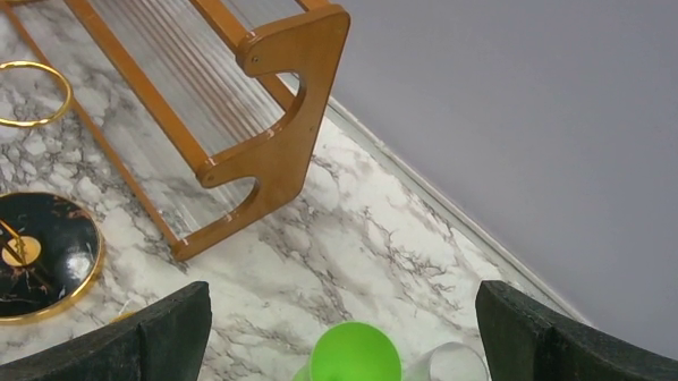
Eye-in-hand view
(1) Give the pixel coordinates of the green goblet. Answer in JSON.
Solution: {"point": [354, 373]}
